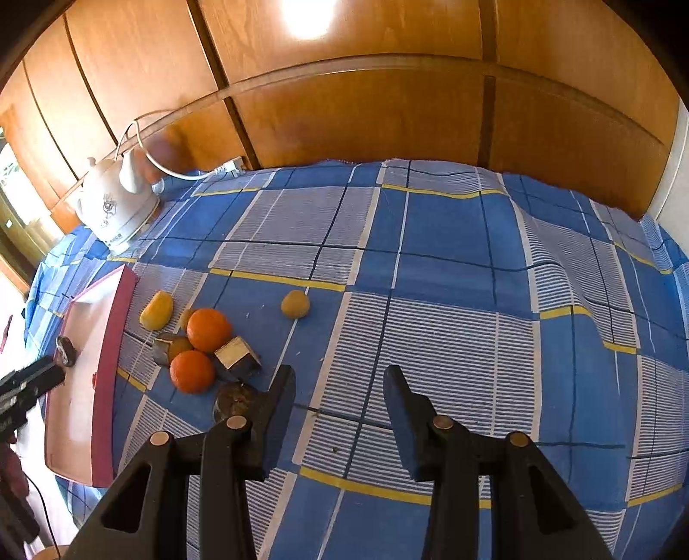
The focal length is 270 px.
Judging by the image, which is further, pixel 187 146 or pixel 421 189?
pixel 187 146

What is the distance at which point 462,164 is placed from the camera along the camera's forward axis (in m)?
0.317

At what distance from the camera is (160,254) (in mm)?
325

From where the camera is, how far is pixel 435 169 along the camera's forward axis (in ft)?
1.046

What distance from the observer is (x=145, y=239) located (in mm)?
370

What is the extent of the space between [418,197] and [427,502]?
0.306 metres

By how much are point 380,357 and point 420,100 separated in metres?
0.330

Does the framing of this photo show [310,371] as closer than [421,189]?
Yes

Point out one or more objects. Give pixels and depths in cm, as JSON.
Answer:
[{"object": "dark fruit", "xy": [234, 402], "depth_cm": 17.3}]

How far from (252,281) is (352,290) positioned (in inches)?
4.23

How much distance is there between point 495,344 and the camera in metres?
0.184

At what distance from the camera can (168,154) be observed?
42.1cm

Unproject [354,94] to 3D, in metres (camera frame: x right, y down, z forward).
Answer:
(0.022, -0.287, 0.284)

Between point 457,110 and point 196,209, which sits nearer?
point 457,110

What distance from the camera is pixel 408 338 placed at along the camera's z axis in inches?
8.01

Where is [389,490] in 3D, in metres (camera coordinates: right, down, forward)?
(0.034, 0.126, 0.142)

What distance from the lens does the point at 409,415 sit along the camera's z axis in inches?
3.13

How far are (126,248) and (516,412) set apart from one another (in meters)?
0.607
